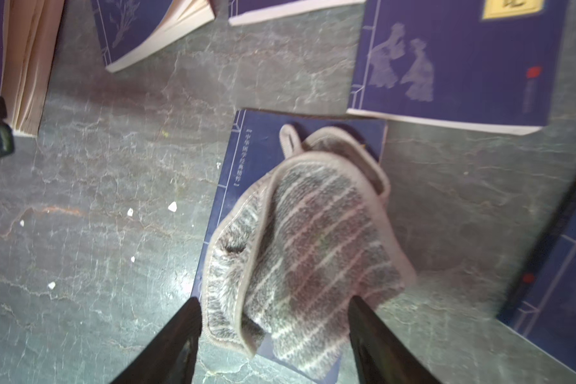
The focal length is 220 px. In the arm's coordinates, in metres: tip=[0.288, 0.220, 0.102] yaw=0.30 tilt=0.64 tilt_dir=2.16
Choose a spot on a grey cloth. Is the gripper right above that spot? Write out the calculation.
Grey cloth: at (302, 249)
Going straight down, the gripper lands at: (288, 287)
Offset right in the image ≈ 0.009 m
Offset up in the image ≈ 0.022 m
Image right, in the arm's axes = (cos(yaw), sin(yaw)) = (cos(0.30), sin(0.30)) = (0.955, 0.296)
Image up, in the arm's axes = (-sin(yaw), cos(yaw)) = (-0.296, 0.955)
Move = offset right * image right + offset up * image up = 0.009 * (0.955, 0.296) + 0.022 * (-0.296, 0.955) = (0.002, 0.024) m
Goal = tip + move = (0.288, 0.220) + (0.002, 0.024) = (0.290, 0.244) m
Length of the move = sqrt(0.002^2 + 0.024^2) = 0.024 m
Lined up (within 0.02 m)? 0.024 >= 0.02, so no
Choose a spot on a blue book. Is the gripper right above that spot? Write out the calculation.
Blue book: at (256, 149)
Going straight down, the gripper lands at: (288, 287)
Offset right in the image ≈ -0.034 m
Offset up in the image ≈ 0.097 m
Image right, in the arm's axes = (cos(yaw), sin(yaw)) = (cos(0.30), sin(0.30)) = (0.955, 0.296)
Image up, in the arm's axes = (-sin(yaw), cos(yaw)) = (-0.296, 0.955)
Move = offset right * image right + offset up * image up = -0.034 * (0.955, 0.296) + 0.097 * (-0.296, 0.955) = (-0.061, 0.083) m
Goal = tip + move = (0.288, 0.220) + (-0.061, 0.083) = (0.227, 0.303) m
Length of the move = sqrt((-0.061)^2 + 0.083^2) = 0.103 m
Lined up (within 0.02 m)? 0.103 >= 0.02, so no
